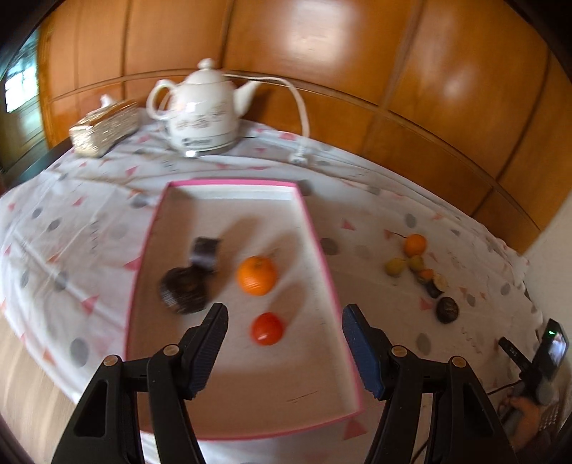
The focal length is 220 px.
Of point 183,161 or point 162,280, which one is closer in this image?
point 162,280

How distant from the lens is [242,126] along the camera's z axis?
44.3 cm

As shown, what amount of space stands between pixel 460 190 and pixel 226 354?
24.30 inches

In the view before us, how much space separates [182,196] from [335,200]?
0.239 metres

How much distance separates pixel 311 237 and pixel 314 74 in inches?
14.43

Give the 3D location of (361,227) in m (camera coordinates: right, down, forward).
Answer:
(0.121, -0.032, 0.328)

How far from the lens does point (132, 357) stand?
0.435ft

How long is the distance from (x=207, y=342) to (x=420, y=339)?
25.4 cm

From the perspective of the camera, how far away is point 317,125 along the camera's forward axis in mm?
431

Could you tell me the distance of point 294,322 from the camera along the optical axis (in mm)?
203

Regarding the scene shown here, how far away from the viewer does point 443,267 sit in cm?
32.2

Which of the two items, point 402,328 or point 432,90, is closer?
point 402,328

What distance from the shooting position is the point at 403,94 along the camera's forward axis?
323 mm

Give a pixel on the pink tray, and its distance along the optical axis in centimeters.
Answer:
(286, 235), 27.5 centimeters

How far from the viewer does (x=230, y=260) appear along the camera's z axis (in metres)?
0.235

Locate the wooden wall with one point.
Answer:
[322,54]

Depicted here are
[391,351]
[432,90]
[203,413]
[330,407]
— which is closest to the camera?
[391,351]

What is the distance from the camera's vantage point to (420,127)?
0.363 m

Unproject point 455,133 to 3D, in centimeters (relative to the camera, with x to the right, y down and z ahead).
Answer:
(39.0, -26.2, 33.3)
